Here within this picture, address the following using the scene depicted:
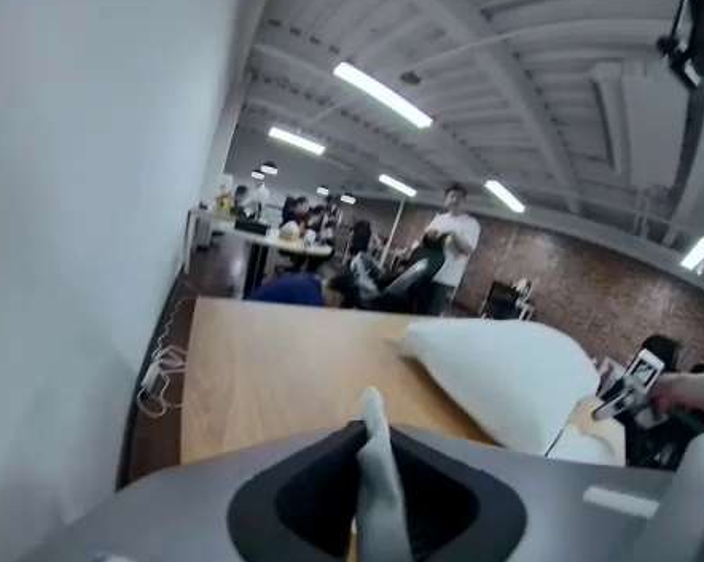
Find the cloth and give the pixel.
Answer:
[376,516]

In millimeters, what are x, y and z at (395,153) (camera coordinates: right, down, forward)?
(943, -2852, 5033)

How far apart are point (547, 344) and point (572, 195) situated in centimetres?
414.3

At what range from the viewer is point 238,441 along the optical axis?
224mm

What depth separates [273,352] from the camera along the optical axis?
41.4 cm

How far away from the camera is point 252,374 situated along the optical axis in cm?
34.2

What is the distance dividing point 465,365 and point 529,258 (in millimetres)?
5435

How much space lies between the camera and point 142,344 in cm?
106.2

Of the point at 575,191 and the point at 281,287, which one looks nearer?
the point at 281,287

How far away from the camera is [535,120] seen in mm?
1907

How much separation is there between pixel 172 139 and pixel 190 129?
0.519 m

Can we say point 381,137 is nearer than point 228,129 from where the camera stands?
No

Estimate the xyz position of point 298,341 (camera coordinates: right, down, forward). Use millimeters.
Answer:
(-112, 124, 481)

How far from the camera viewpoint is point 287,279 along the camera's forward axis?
1381 mm

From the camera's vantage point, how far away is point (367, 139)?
4.682 m

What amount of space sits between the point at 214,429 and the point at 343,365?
25.9cm

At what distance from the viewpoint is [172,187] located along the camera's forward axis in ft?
4.679

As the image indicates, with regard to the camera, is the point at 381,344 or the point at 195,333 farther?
the point at 381,344
